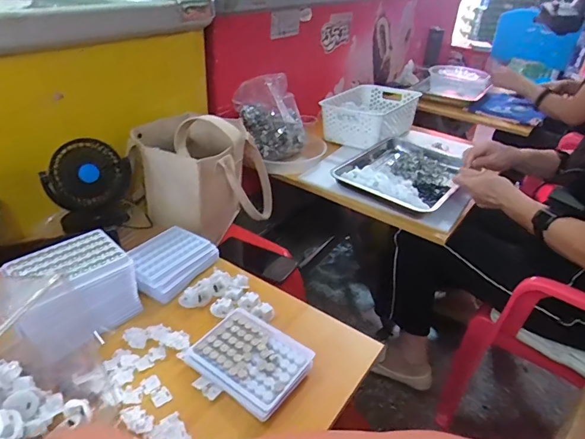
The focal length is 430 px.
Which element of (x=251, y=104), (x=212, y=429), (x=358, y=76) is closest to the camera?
(x=212, y=429)

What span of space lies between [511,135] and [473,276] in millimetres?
916

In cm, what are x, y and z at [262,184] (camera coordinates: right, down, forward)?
(-6.1, -7.2, 87.4)

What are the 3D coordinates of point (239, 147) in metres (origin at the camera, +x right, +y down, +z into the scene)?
(-0.098, -0.133, 0.789)

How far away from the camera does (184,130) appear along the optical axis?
0.77 m

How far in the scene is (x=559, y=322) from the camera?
815mm

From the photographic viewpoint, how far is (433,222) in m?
0.90

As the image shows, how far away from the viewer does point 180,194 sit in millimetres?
725

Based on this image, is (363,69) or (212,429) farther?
(363,69)

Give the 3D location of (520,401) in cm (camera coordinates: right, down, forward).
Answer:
(62.3, 50.0, 116.9)

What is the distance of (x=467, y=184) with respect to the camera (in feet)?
3.07

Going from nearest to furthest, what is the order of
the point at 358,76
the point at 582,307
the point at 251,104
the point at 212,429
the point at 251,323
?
the point at 212,429 < the point at 251,323 < the point at 582,307 < the point at 251,104 < the point at 358,76

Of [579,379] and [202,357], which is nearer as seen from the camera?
[202,357]

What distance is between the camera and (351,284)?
1488 mm

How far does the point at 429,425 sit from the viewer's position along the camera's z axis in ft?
3.42

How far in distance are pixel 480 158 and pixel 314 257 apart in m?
0.64

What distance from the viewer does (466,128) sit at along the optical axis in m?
1.75

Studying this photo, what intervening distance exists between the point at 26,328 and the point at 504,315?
85.0cm

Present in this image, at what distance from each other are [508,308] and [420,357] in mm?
325

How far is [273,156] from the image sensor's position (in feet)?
3.66

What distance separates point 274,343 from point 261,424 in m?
0.10

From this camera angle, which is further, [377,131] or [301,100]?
[301,100]

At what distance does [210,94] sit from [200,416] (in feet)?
2.52
